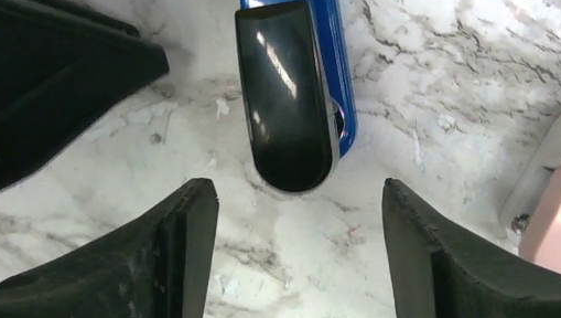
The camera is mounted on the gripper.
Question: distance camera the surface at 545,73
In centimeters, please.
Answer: 18.8

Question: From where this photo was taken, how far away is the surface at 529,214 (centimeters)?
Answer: 19.5

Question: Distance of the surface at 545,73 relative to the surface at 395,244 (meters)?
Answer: 0.119

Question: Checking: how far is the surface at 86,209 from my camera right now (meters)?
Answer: 0.258

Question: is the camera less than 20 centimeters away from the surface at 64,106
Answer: Yep

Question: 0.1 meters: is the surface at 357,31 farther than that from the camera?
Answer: Yep

